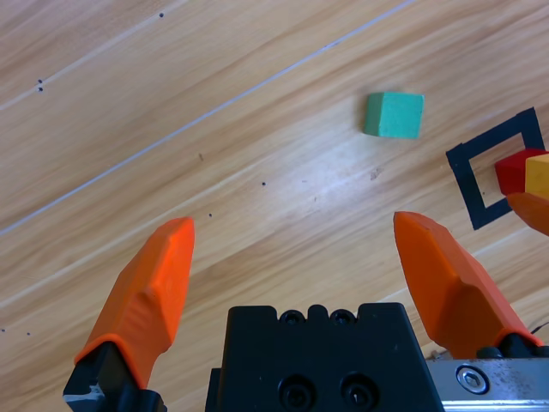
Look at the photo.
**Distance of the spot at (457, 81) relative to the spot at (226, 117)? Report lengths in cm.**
23.8

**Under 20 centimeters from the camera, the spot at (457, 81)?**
no

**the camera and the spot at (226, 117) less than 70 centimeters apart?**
yes

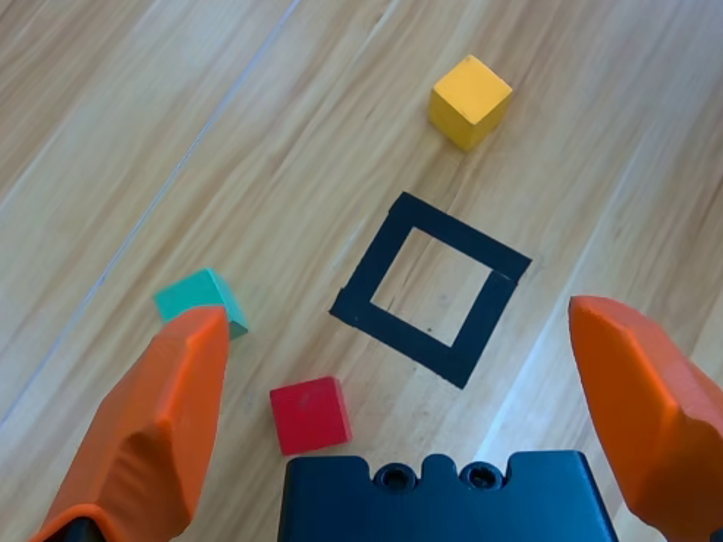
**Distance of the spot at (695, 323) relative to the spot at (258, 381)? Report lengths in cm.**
29.2

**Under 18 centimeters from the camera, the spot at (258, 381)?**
no

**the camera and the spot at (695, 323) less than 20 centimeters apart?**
no

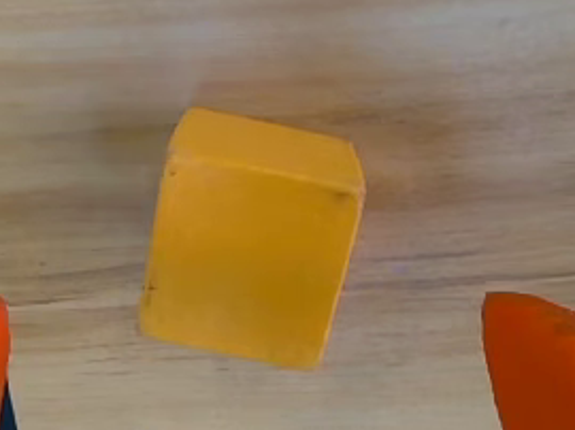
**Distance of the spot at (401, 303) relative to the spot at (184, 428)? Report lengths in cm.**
6.8

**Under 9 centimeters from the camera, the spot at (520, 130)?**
no

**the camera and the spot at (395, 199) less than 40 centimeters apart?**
yes

